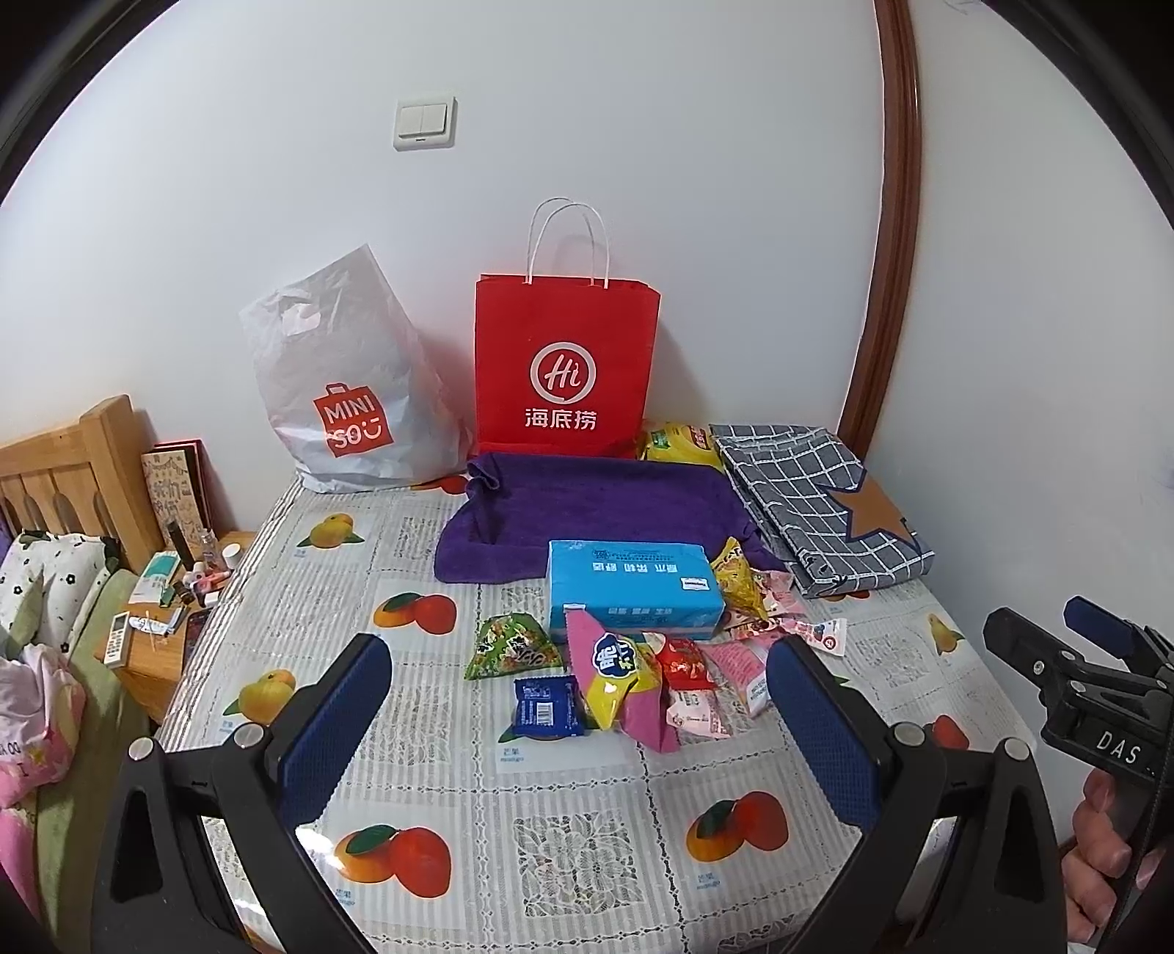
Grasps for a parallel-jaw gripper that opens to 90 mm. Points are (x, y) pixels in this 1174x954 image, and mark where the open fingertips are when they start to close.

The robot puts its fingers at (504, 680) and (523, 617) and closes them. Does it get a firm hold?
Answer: Yes

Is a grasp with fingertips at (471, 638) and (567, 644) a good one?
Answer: No

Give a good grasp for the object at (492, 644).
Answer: [[494, 678], [495, 610]]

